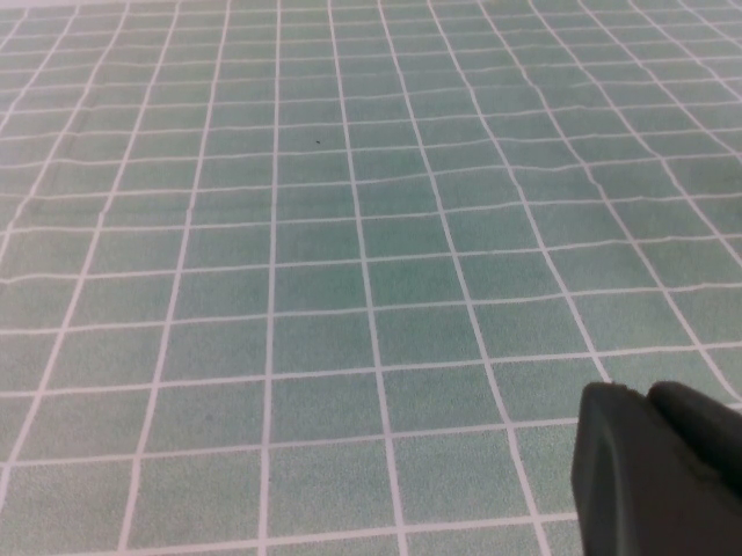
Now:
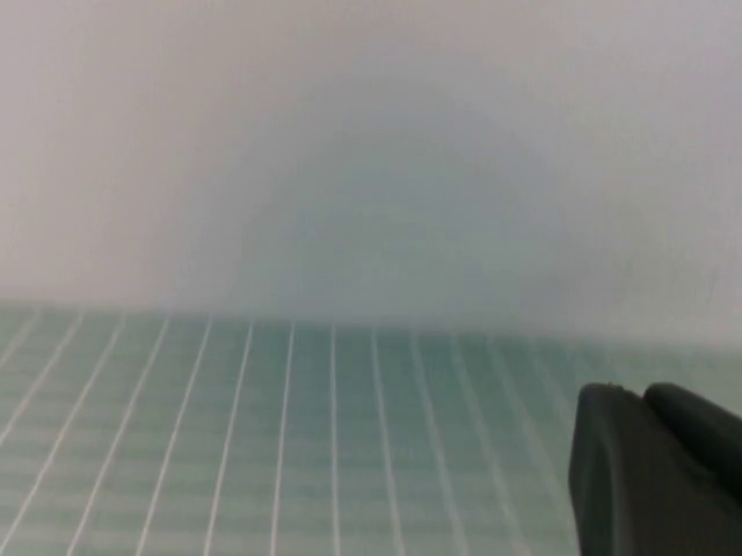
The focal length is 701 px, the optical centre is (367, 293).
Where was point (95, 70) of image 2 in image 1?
out of view
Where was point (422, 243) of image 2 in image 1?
out of view
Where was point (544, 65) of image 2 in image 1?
out of view
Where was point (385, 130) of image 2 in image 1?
out of view
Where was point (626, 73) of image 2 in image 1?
out of view
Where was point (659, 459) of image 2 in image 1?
on the gripper
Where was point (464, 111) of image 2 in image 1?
out of view
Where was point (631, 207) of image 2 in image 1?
out of view
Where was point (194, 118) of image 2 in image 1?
out of view
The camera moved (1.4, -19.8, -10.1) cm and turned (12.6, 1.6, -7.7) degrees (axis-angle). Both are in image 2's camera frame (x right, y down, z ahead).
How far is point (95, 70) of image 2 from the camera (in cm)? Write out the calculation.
In image 1: out of view, so can't triangulate
Depth by eye ~ 65.1 cm
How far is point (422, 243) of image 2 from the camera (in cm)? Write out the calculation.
In image 1: out of view, so can't triangulate
Depth by eye ~ 76.5 cm
